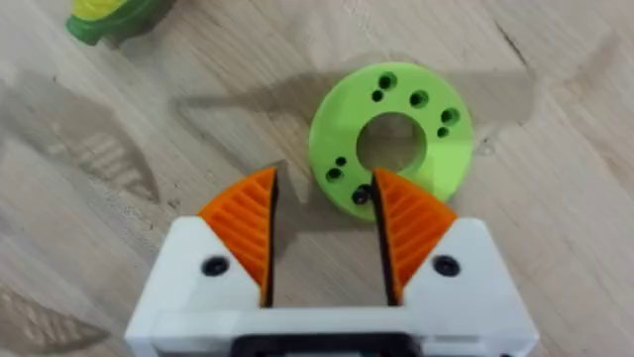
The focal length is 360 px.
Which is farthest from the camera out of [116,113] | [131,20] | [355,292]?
[355,292]

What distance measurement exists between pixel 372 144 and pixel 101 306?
20.5 cm

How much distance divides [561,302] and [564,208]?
0.064m

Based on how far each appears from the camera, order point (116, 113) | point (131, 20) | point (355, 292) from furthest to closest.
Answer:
point (355, 292) > point (116, 113) > point (131, 20)

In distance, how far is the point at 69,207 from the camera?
0.733 feet

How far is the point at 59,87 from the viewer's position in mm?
209

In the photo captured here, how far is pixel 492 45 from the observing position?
20.2 cm

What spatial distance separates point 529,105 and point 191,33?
19.6 cm

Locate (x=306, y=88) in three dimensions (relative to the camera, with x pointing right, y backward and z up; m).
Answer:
(-0.008, -0.207, 0.048)

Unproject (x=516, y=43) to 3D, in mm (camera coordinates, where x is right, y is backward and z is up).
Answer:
(109, -202, 73)

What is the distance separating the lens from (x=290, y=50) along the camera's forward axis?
8.00 inches

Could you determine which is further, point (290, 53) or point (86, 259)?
point (86, 259)

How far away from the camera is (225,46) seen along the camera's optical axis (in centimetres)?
20.3

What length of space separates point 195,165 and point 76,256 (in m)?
0.100

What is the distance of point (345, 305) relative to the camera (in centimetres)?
23.6

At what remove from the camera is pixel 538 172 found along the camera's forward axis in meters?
0.216

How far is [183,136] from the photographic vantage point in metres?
0.214

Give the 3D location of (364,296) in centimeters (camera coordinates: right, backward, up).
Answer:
(2.8, -23.3, -7.9)

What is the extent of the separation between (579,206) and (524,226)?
34mm

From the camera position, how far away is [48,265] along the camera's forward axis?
23.1 centimetres

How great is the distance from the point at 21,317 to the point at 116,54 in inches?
7.33

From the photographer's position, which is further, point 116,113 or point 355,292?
point 355,292

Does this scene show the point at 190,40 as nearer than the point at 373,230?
Yes
